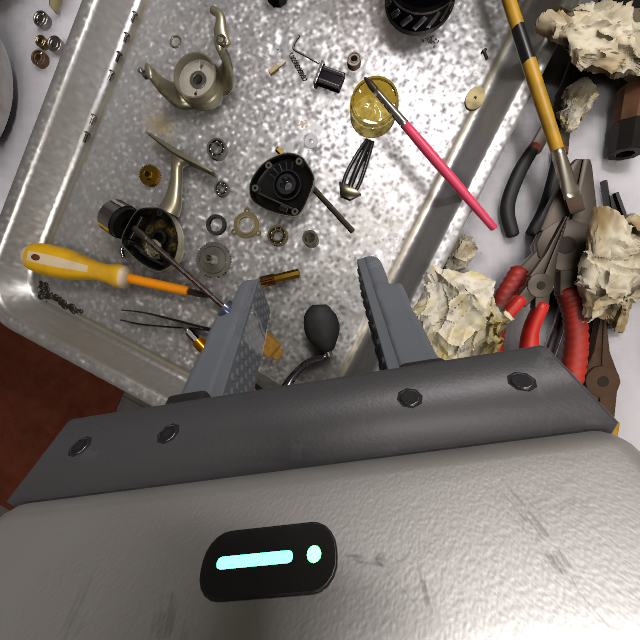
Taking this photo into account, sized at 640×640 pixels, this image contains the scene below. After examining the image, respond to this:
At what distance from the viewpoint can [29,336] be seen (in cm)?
24.6

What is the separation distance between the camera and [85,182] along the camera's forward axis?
25.6cm

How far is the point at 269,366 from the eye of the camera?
0.807 feet

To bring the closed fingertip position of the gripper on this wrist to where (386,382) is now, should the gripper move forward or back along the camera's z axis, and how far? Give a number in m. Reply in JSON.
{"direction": "back", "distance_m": 0.089}

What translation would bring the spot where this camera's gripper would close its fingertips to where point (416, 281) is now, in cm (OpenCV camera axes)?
(7.3, -1.0, 6.4)

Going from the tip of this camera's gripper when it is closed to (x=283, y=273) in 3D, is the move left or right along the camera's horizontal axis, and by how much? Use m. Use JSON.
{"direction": "left", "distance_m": 0.024}

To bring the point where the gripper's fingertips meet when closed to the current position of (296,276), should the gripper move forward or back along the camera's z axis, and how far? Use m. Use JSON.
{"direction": "forward", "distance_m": 0.084}

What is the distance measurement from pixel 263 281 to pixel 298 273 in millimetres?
28

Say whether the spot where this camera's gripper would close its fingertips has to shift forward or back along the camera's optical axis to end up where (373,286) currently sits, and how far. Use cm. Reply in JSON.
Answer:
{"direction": "back", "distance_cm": 3.3}

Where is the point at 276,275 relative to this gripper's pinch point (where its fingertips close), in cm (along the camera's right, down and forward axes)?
(-2.9, -1.8, 8.4)

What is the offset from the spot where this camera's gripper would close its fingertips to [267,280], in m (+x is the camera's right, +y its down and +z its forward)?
(-0.036, -0.014, 0.084)

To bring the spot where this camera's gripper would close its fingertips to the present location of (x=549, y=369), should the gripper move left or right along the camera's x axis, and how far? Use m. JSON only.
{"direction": "right", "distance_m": 0.048}

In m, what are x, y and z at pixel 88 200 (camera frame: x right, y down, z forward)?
(-0.195, -0.101, 0.257)

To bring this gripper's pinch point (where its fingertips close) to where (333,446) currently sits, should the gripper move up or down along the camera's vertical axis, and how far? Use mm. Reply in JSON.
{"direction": "down", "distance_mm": 39}

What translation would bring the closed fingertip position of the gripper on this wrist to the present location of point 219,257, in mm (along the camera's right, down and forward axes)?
(-76, -33, 92)

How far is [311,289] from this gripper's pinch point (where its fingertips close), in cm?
8.9

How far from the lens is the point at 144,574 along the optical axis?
0.043 m

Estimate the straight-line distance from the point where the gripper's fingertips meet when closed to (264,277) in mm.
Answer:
95
